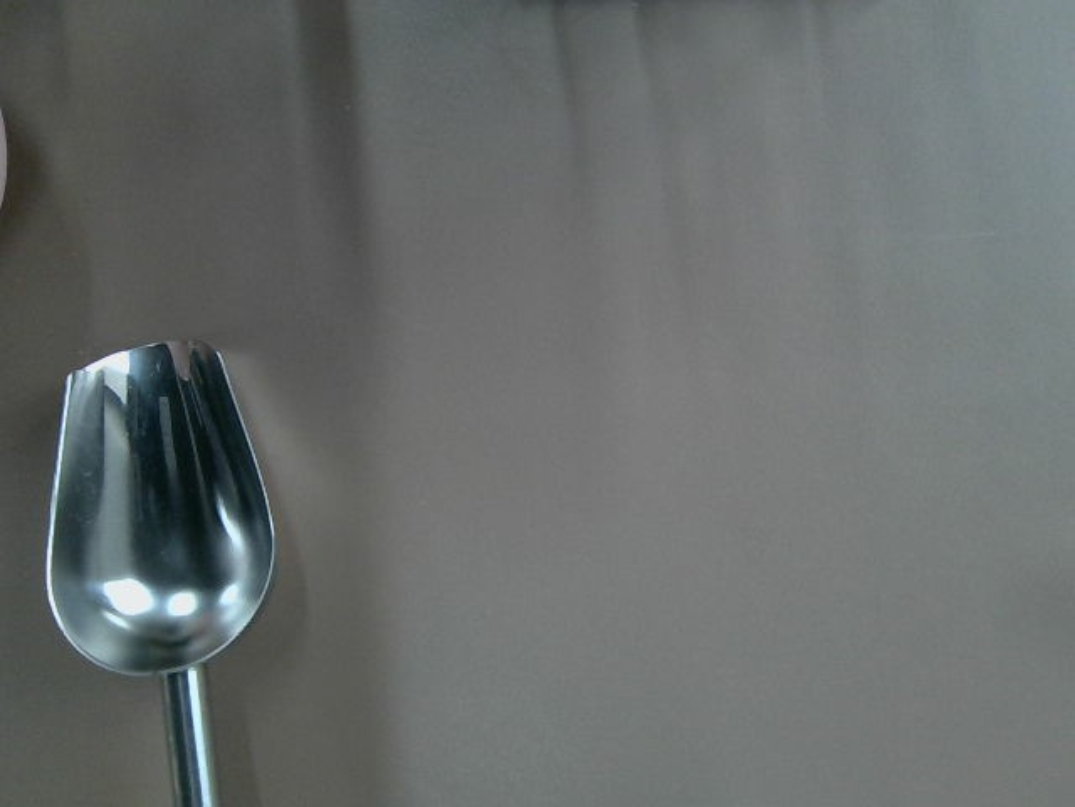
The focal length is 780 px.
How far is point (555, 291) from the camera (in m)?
0.38
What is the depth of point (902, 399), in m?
0.38
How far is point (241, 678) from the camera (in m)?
0.37
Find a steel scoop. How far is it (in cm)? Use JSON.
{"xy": [160, 522], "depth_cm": 34.7}
